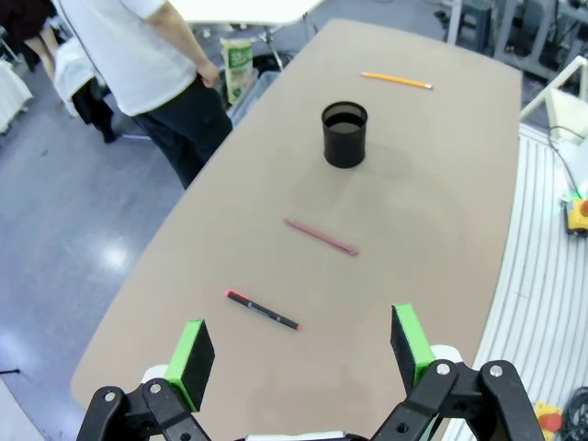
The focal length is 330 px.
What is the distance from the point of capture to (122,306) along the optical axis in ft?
1.801

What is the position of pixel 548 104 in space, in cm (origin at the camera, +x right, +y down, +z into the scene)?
(97.3, -47.5, 95.6)

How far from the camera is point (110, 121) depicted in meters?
2.120

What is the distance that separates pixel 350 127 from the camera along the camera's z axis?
2.007ft

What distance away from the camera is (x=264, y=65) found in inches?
85.56

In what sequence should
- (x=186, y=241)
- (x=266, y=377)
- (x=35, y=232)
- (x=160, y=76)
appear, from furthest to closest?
(x=35, y=232), (x=160, y=76), (x=186, y=241), (x=266, y=377)

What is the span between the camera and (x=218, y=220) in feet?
1.991

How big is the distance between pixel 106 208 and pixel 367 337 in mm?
1930

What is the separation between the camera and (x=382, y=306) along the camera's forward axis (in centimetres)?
50.0

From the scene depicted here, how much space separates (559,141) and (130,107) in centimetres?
137.8

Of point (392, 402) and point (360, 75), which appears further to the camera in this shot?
point (360, 75)

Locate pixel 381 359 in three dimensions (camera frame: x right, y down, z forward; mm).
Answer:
(128, 197, 462)

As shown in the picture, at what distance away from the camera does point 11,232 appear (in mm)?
1928

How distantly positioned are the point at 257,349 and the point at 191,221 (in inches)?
10.75

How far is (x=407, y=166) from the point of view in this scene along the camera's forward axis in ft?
2.015

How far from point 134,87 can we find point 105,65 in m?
0.127

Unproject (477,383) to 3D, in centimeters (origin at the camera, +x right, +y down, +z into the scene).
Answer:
(5.8, 5.0, 8.7)

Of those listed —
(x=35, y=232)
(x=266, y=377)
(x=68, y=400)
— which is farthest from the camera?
(x=35, y=232)

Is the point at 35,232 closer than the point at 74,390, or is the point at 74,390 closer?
the point at 74,390

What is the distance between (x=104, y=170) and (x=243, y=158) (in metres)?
1.847

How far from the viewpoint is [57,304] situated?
1606 mm

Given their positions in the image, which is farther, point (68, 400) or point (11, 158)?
point (11, 158)

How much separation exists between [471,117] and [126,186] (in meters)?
1.951
